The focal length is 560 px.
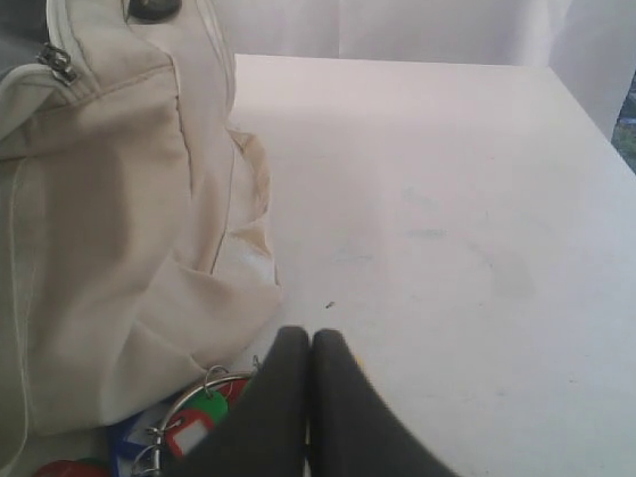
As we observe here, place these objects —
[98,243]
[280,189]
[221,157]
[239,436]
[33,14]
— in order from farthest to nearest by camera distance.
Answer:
1. [280,189]
2. [221,157]
3. [33,14]
4. [98,243]
5. [239,436]

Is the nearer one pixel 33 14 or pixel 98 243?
pixel 98 243

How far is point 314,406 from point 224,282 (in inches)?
9.28

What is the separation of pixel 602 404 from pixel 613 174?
10.50 inches

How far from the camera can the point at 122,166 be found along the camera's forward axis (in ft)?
0.876

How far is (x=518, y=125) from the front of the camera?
22.87 inches

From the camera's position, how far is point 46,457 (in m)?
0.272

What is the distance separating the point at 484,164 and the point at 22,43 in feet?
1.257

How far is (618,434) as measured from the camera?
30.3 centimetres

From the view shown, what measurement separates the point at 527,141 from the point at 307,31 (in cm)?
34.9

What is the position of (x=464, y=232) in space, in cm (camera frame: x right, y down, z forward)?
(11.3, -0.5, 43.6)

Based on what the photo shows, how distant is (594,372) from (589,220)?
161 millimetres

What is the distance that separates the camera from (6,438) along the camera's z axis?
0.709ft

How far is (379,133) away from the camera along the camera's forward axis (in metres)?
0.561

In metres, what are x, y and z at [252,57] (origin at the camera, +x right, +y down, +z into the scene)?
(-0.085, -0.233, 0.716)

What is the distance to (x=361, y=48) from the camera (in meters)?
0.766

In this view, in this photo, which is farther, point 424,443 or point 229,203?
point 229,203

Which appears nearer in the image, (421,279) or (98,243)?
(98,243)

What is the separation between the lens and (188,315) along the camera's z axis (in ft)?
0.966

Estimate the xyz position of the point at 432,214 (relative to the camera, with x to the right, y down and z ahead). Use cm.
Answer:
(9.3, -1.9, 45.3)

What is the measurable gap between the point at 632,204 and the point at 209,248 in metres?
0.354

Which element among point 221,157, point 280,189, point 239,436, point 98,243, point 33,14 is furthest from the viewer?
point 280,189

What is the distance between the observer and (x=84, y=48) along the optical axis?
0.254m
